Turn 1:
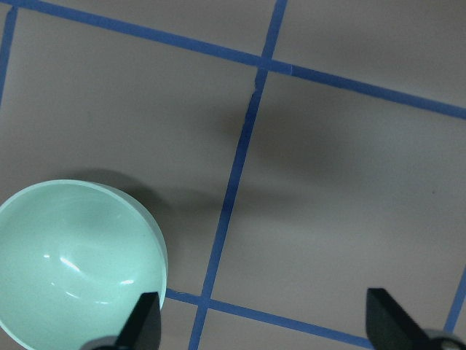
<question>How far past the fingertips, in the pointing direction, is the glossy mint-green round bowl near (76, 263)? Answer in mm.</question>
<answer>154 millimetres.</answer>
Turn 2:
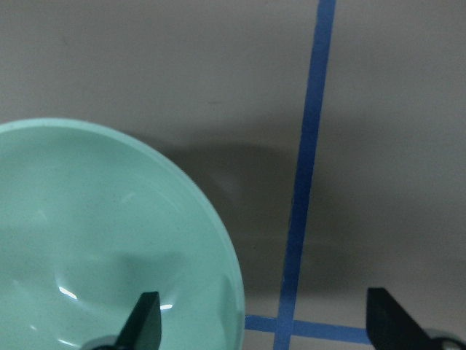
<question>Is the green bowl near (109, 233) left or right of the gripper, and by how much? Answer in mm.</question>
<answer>Left: 84 millimetres.</answer>
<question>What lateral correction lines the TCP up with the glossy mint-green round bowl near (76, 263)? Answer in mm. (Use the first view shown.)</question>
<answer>Left: 163 millimetres.</answer>
